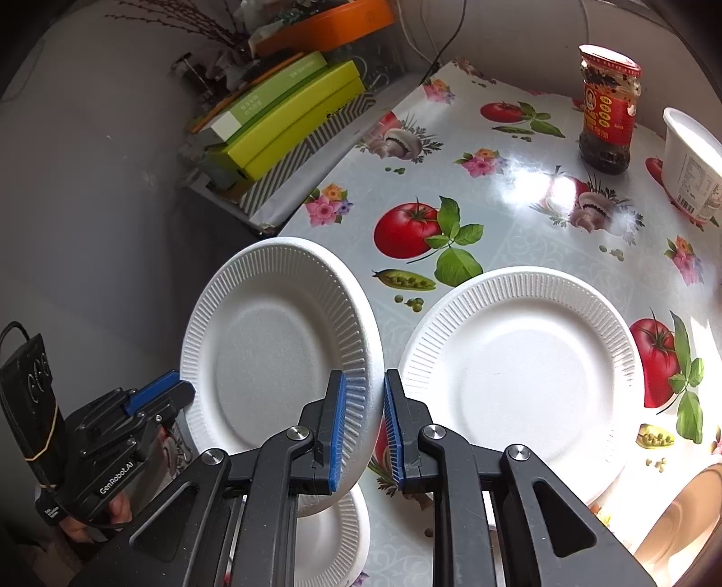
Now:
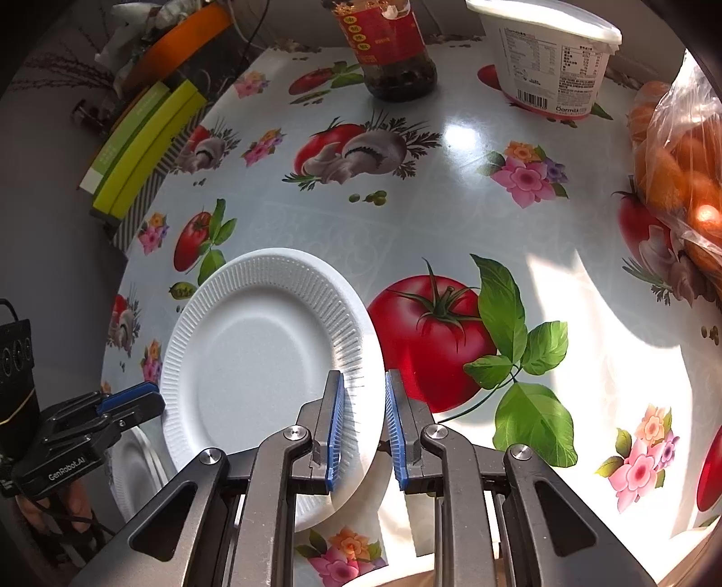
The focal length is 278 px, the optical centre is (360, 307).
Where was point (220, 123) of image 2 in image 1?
[411, 118]
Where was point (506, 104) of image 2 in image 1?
[668, 201]
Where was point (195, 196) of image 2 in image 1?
[392, 182]
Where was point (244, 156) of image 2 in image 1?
[461, 163]
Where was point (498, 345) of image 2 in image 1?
[681, 367]
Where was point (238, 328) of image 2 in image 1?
[517, 334]
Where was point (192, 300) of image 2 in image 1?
[456, 297]
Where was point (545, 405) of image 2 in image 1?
[695, 405]
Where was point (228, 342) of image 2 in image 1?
[505, 346]
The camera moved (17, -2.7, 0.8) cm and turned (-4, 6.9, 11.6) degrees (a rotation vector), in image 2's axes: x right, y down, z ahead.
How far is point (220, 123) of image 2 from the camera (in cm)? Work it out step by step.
Same point in image 1: (411, 118)
Lens distortion: too large to triangulate
Depth ≈ 28.5 cm
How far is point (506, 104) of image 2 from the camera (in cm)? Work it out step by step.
Same point in image 1: (668, 201)
Lens distortion: too large to triangulate
Depth ≈ 15.2 cm
